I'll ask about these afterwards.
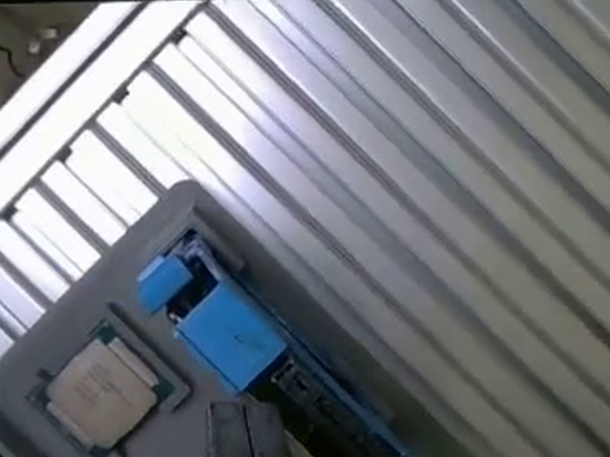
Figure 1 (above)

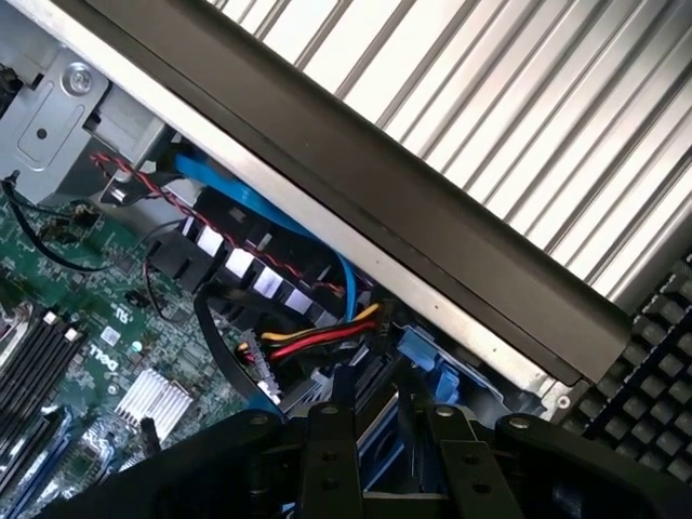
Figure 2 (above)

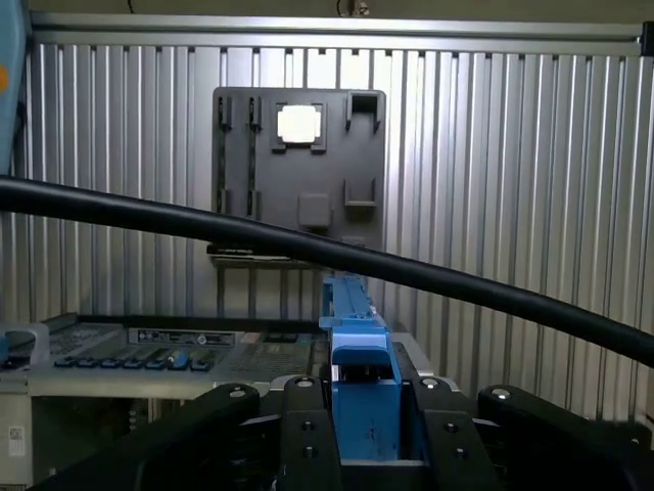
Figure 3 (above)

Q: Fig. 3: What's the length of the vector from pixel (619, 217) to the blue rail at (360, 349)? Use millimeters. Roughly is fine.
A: My estimate is 514 millimetres.
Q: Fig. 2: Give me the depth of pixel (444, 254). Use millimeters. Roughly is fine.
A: Its depth is about 161 millimetres.
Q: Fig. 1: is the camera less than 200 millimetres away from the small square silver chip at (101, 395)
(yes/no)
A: no
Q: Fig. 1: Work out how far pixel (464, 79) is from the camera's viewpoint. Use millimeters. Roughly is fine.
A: Pixel (464, 79) sits about 377 millimetres away.
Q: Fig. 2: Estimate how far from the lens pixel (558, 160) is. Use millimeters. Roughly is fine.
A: About 328 millimetres.
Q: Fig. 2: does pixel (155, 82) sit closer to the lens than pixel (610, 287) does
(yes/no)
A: yes
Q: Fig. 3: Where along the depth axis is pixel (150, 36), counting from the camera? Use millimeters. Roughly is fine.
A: 482 millimetres or so.
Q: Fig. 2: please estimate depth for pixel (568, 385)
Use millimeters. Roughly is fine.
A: Its depth is about 164 millimetres.
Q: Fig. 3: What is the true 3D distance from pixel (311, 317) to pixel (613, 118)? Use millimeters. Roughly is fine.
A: Roughly 444 millimetres in a straight line.
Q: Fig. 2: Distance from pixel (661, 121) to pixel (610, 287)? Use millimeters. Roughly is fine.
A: That's roughly 132 millimetres.
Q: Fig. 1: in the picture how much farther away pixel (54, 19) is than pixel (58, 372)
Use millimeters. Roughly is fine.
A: I'd say 671 millimetres.
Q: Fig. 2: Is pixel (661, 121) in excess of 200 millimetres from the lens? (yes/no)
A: yes
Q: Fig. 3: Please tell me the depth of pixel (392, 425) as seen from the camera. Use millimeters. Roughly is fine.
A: It's about 116 millimetres away.
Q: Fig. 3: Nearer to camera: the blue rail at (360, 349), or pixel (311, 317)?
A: Closer: the blue rail at (360, 349)
